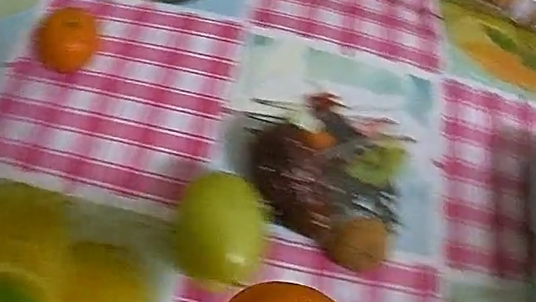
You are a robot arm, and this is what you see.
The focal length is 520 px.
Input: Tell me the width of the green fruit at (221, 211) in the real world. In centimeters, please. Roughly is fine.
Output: The green fruit at (221, 211) measures 4 centimeters across.
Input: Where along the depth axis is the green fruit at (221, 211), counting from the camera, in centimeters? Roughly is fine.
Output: The z-distance from the camera to the green fruit at (221, 211) is 20 centimeters.
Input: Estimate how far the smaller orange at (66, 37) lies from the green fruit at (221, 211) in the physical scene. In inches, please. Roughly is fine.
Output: The 3D distance between the green fruit at (221, 211) and the smaller orange at (66, 37) comes to 5 inches.
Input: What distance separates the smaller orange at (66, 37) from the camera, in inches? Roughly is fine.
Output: The smaller orange at (66, 37) appears at a camera distance of 9 inches.
